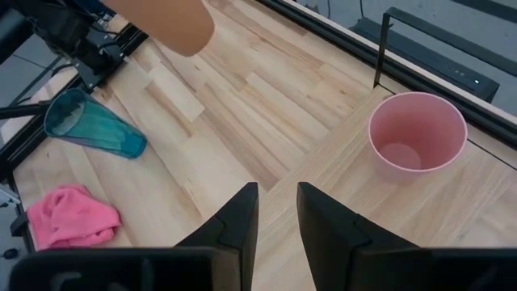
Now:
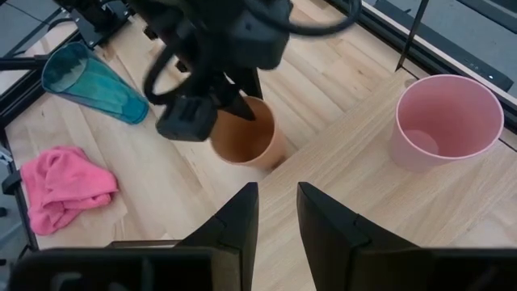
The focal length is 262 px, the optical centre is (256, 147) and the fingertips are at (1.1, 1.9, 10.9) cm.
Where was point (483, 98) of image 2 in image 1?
[447, 110]
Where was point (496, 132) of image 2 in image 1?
[462, 142]
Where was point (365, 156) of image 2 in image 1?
[352, 172]
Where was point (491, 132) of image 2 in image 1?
[458, 142]
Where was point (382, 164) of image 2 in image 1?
[368, 179]
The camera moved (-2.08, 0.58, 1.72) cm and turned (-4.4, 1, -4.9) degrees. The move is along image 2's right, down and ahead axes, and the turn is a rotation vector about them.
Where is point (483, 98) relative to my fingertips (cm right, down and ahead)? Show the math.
Same point in image 1: (447, 110)
Lens distortion: small
With the camera's turn undone = (447, 110) rotated by (4.4, -1, 4.9) degrees = (446, 106)
Parallax in x = 446 - 483 = -37 px
Pixels from centre = 446 - 256 = 190 px
Depth = (focal length · move right - pixels from centre · move ahead) / parallax = (262 · (-2.08) - 190 · 1.72) / (-37) = (-544.96 - 326.8) / (-37) = -871.76 / (-37) = 23.6 cm
Right of the camera ≈ 20.7 cm
Down from the camera ≈ -4.5 cm
Offset = (right, down, depth) - fingertips = (20.7, -4.5, 23.6) - (1.1, 1.9, 10.9) = (19.6, -6.4, 12.7) cm
Is that point where the fingertips would close? no
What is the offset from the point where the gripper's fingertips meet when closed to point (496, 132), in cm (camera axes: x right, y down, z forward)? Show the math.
Same point in image 1: (462, 142)
Lens distortion: small
With the camera's turn undone = (462, 142) rotated by (4.4, -1, 4.9) degrees = (456, 139)
Parallax in x = 456 - 496 = -40 px
Pixels from centre = 456 - 256 = 200 px
Depth = (focal length · move right - pixels from centre · move ahead) / parallax = (262 · (-2.08) - 200 · 1.72) / (-40) = (-544.96 - 344) / (-40) = -888.96 / (-40) = 22.2 cm
Right of the camera ≈ 20.6 cm
Down from the camera ≈ -1.3 cm
Offset = (right, down, depth) - fingertips = (20.6, -1.3, 22.2) - (1.1, 1.9, 10.9) = (19.5, -3.2, 11.3) cm
Is that point where the fingertips would close? no
